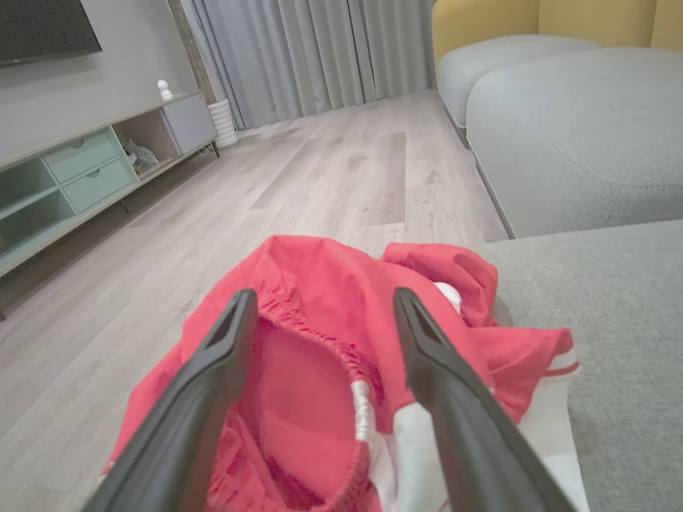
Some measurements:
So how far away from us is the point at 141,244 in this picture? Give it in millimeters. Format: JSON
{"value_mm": 1562}
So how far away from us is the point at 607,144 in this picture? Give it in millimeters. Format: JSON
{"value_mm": 547}
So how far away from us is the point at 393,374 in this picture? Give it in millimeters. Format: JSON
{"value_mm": 135}
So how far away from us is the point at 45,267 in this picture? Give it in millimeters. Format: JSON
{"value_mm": 1583}
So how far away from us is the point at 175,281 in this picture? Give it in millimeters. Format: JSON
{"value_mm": 1203}
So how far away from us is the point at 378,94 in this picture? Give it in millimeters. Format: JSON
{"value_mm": 3335}
